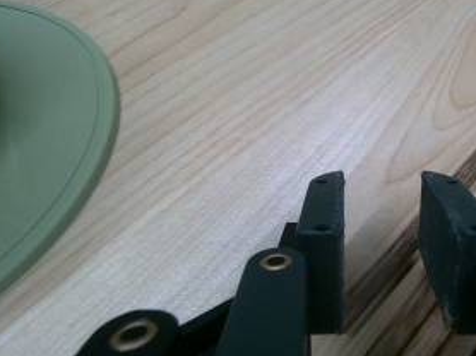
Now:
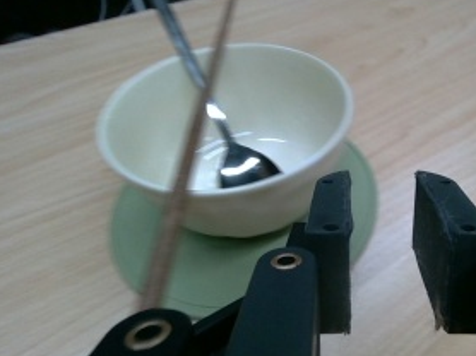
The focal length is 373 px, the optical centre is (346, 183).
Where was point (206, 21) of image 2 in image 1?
out of view
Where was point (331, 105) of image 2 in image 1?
out of view
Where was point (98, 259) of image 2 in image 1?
out of view
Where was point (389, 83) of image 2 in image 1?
out of view
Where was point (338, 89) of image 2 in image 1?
out of view
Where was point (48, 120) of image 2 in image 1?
out of view
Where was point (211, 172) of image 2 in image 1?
out of view
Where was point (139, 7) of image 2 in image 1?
out of view
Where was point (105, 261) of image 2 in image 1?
out of view
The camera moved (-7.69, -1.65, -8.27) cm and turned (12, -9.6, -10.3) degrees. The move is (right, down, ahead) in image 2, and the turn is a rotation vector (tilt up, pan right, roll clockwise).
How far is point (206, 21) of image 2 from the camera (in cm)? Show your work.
Match in image 1: out of view, so can't triangulate
Depth by eye ≈ 40.0 cm
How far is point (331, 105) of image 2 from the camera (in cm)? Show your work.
Match in image 1: out of view, so can't triangulate
Depth by eye ≈ 21.0 cm
